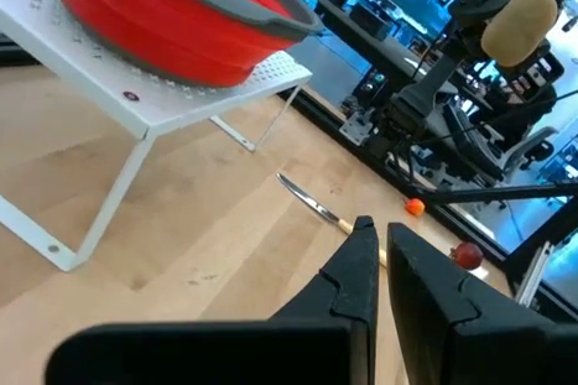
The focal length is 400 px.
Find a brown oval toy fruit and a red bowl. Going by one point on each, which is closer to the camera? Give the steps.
Brown oval toy fruit: pixel (467, 255), depth ≈ 67.9 cm
Red bowl: pixel (159, 21), depth ≈ 22.6 cm
Compare the depths: 22.6 < 67.9
Answer: red bowl
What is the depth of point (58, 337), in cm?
24.0
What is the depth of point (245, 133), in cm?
59.0
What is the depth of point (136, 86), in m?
0.244
